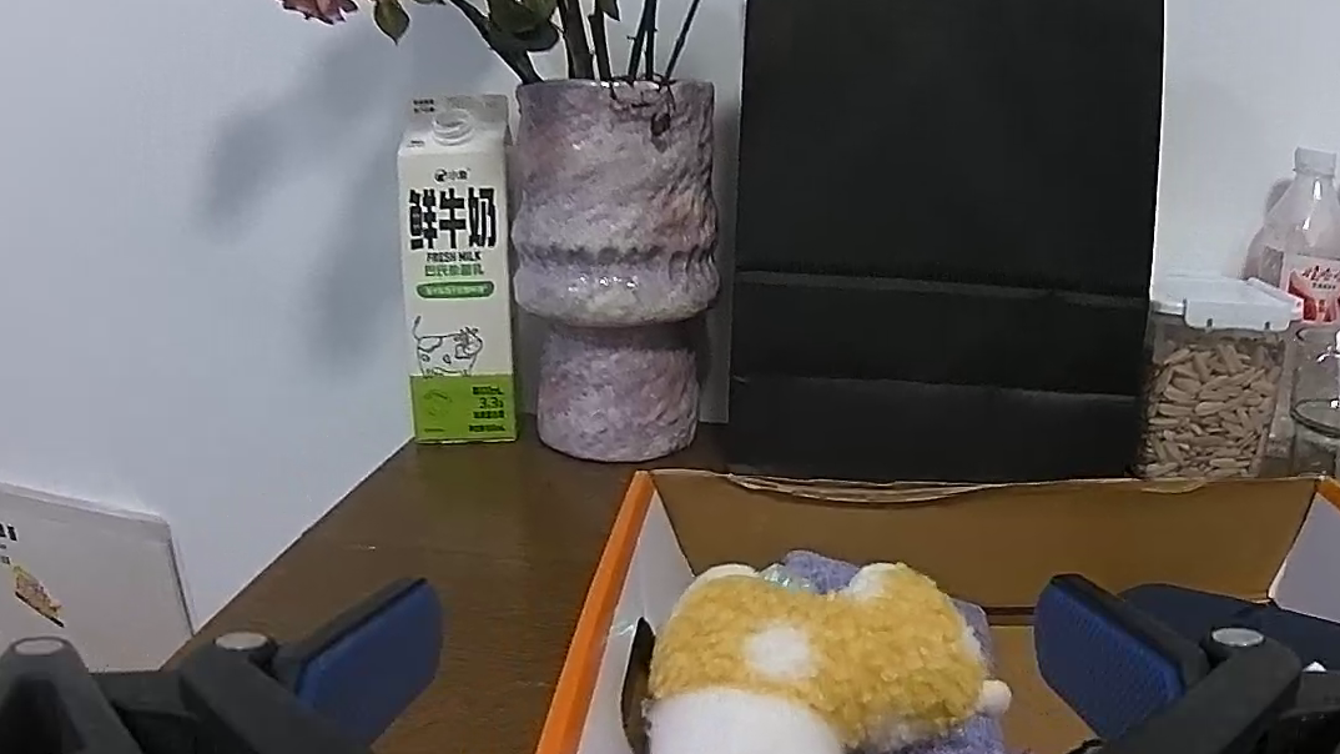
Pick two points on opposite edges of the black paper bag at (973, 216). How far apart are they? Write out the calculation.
True size ≈ 25.3 cm
Opposite edges: (738, 205), (1153, 225)
Size in the image = √((1153 - 738)² + (225 - 205)²) = 415 px
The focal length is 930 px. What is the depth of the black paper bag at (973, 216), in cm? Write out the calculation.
Distance from the camera = focal length × true size / size in the image = 930 × 25.3 / 415 = 56.7 cm
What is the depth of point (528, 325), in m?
0.636
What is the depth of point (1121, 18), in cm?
49.3
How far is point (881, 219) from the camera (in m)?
0.548
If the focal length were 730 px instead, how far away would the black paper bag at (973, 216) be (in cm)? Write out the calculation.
Distance from the camera = focal length × true size / size in the image = 730 × 25.3 / 415 = 44.5 cm
